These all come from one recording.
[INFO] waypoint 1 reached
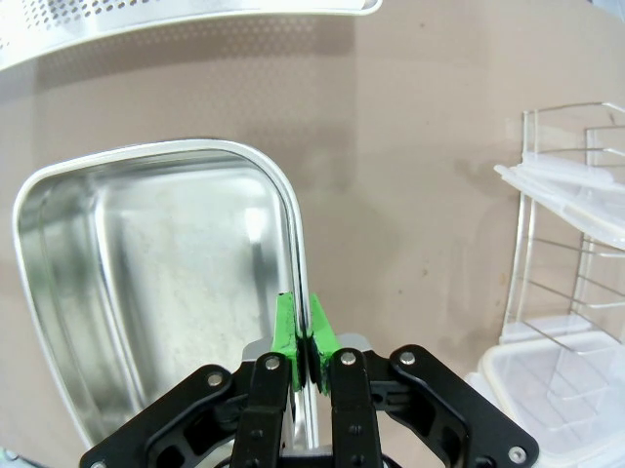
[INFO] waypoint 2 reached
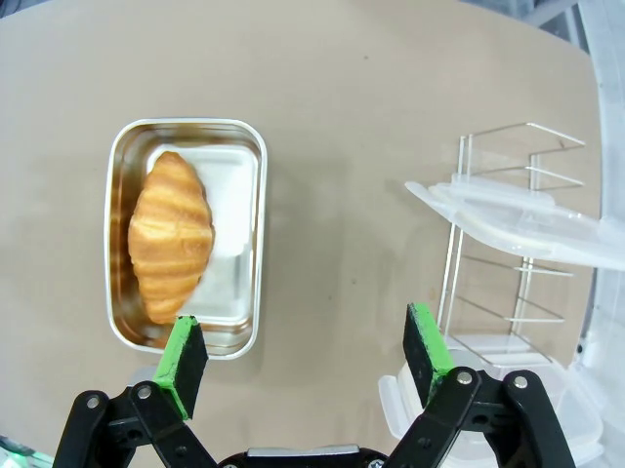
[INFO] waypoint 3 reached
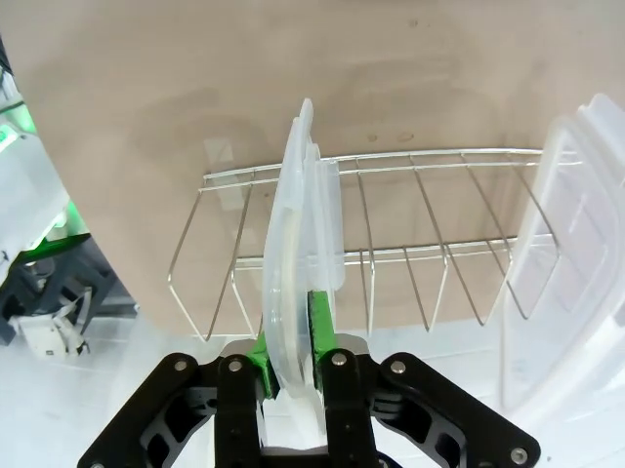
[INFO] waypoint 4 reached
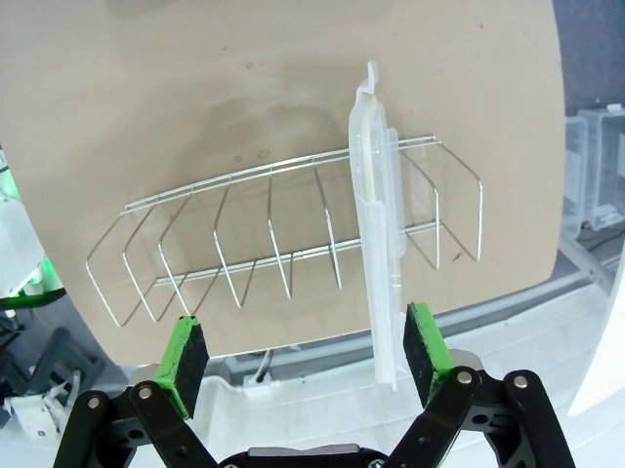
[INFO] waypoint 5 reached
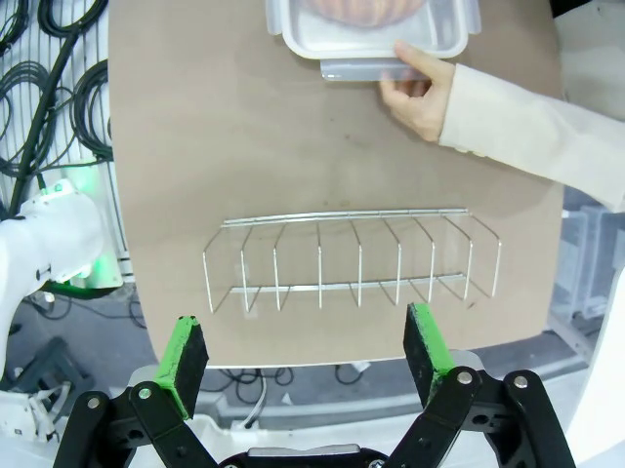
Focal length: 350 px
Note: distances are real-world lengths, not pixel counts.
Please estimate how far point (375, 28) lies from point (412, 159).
16.7 cm
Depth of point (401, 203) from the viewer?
42.1 cm
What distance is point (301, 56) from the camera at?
37.8 cm
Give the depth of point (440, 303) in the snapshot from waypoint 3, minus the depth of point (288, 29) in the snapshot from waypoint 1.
8.4 cm
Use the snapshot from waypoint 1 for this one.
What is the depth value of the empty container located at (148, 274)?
25.1 cm
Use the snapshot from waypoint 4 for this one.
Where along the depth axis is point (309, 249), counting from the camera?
34.9 cm
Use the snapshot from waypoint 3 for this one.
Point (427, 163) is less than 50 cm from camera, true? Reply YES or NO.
YES
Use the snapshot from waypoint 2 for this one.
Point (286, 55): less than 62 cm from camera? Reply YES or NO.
YES
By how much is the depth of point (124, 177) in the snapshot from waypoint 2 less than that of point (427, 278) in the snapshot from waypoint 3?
4.7 cm
